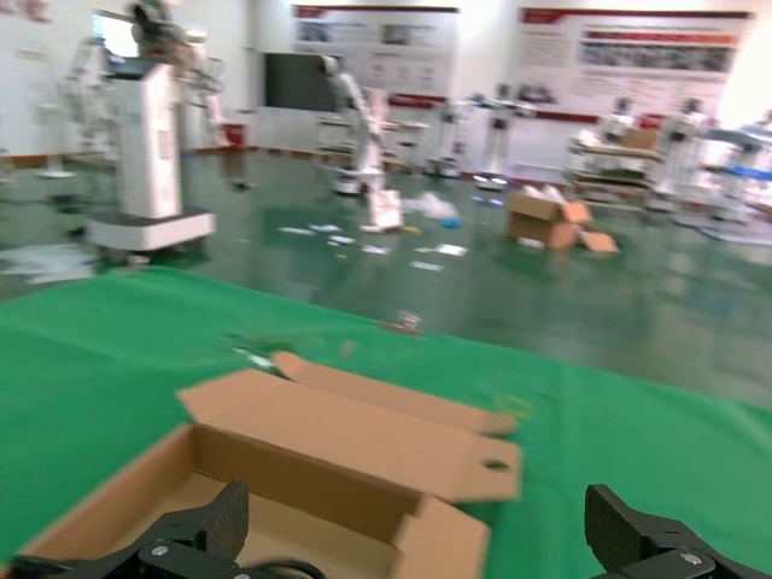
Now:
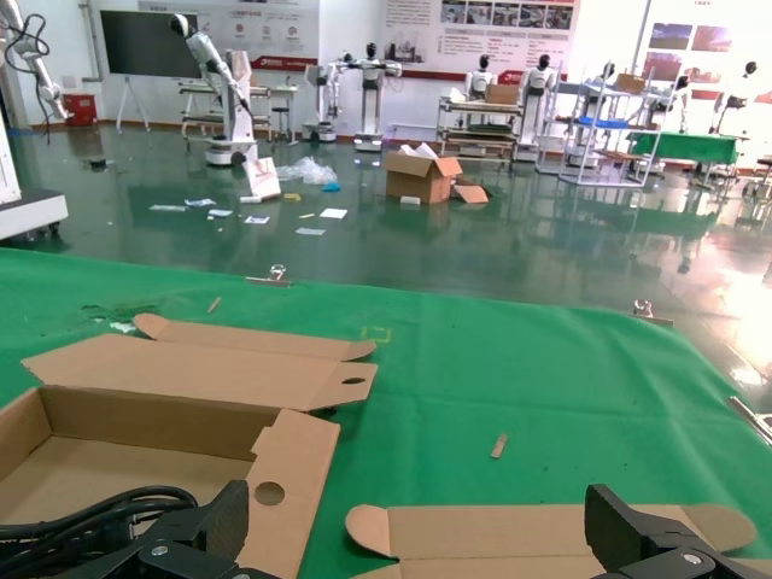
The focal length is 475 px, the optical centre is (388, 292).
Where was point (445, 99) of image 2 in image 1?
[575, 141]
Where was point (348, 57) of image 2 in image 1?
[479, 96]
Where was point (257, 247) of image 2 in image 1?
[372, 276]
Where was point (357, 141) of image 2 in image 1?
[478, 178]
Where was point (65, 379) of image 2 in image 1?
[215, 419]
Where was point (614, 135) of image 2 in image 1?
[770, 188]
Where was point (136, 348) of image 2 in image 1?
[276, 390]
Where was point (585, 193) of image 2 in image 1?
[730, 250]
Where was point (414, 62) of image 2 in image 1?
[545, 103]
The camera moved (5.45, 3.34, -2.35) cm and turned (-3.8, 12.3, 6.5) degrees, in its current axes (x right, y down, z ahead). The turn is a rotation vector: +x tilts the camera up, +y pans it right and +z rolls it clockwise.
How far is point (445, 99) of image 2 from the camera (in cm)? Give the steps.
In image 1: (575, 141)
Lens distortion: small
With the camera's turn undone = (575, 141) rotated by (3.8, -12.3, -6.5) degrees = (449, 101)
Disparity in x = 449 - 445 = 4 px, too small to triangulate
Depth by eye ≈ 524.6 cm
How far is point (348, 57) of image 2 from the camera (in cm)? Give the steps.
In image 1: (479, 96)
Lens distortion: small
With the camera's turn undone = (479, 96) rotated by (3.8, -12.3, -6.5) degrees = (352, 57)
Disparity in x = 352 - 348 = 4 px, too small to triangulate
Depth by eye ≈ 541.3 cm
